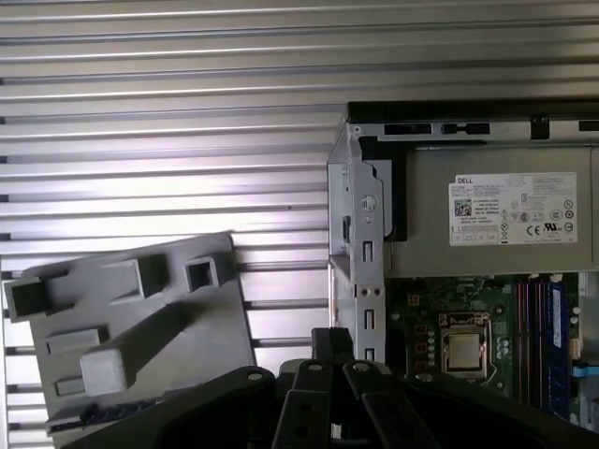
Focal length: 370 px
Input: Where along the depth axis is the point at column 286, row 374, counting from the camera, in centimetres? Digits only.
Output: 11.7
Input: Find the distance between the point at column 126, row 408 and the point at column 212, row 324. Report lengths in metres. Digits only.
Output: 0.119
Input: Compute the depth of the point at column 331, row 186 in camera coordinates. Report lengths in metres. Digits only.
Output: 0.364
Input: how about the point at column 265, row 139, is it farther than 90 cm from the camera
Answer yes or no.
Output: No.
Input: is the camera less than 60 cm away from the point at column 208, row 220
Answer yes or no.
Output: Yes.
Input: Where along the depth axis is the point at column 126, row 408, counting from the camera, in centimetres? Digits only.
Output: 36.6
